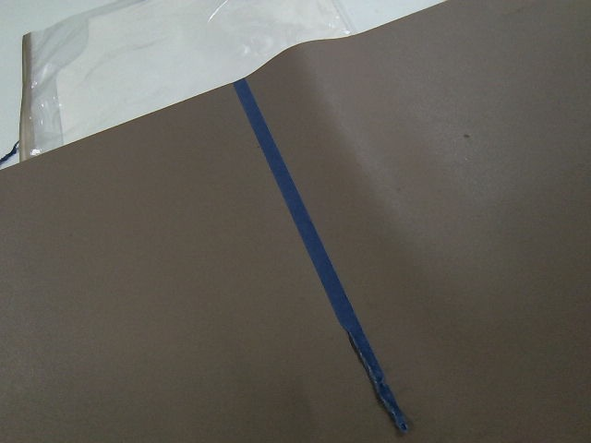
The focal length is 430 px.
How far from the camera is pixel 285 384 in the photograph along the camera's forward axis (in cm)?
23.2

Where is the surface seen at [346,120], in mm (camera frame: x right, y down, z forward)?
(35, -72, 297)

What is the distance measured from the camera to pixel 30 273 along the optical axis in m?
0.279

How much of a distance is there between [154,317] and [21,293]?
0.306 feet

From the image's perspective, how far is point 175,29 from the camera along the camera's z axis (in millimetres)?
505

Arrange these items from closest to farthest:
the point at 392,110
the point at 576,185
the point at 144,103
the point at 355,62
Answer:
the point at 576,185, the point at 392,110, the point at 355,62, the point at 144,103

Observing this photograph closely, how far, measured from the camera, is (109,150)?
31.3 cm

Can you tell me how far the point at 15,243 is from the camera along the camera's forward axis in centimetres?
29.0

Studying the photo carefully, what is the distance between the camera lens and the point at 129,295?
26.5cm

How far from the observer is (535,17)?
1.042 ft

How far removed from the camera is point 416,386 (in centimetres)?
22.3

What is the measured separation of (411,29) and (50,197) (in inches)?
11.50

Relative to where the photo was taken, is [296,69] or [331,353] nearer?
[331,353]

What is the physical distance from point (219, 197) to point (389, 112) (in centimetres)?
13.0

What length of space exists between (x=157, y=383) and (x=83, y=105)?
13.87 inches

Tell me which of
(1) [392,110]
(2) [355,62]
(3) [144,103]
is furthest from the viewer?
(3) [144,103]

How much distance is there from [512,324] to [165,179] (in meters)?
0.232

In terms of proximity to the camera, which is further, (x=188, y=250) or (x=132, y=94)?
(x=132, y=94)

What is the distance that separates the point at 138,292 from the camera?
0.868 ft

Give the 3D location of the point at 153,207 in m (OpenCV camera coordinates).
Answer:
(-0.095, -0.011, 0.288)

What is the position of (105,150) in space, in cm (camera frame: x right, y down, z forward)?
(-13.9, -5.3, 31.4)
